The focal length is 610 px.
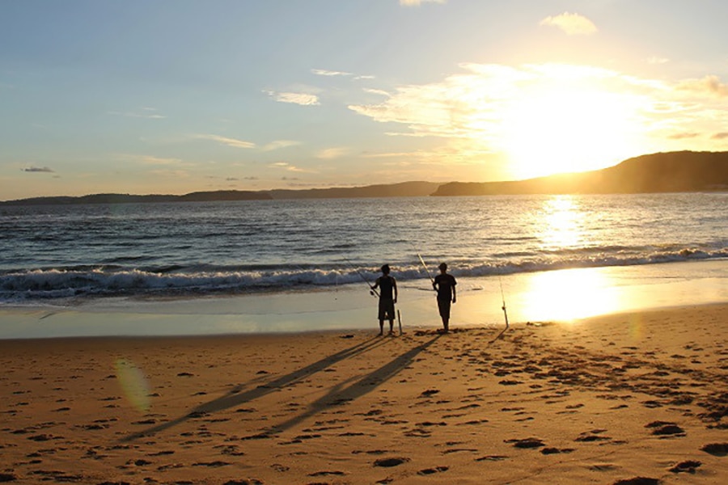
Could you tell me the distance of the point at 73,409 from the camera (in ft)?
23.5

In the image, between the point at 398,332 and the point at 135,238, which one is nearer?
the point at 398,332

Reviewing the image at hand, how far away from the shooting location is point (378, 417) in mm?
6410

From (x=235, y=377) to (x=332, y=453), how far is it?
3787mm

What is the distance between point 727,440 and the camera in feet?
16.3

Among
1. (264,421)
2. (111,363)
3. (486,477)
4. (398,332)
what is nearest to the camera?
(486,477)

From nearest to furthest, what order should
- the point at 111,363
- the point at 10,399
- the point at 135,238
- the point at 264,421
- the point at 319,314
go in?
the point at 264,421 < the point at 10,399 < the point at 111,363 < the point at 319,314 < the point at 135,238

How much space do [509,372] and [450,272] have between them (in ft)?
50.7

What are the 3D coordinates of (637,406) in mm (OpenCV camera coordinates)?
(2769, 1670, 6227)

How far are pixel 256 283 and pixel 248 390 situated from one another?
14.6 metres

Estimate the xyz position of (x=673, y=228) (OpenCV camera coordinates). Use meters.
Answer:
(22.29, -1.02, 44.22)

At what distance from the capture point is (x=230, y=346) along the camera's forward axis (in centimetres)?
1138

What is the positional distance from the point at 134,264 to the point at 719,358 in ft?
86.4

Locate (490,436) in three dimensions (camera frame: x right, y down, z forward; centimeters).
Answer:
(112, 172, 544)

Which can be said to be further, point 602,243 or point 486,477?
point 602,243

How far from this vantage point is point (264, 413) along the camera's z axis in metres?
6.75

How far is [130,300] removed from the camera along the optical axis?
742 inches

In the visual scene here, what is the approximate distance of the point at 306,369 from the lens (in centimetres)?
912

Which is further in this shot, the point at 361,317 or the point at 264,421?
the point at 361,317

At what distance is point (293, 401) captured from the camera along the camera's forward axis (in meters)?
7.27

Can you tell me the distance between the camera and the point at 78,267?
2755 cm

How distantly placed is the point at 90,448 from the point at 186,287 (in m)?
16.9

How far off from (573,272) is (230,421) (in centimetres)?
1961
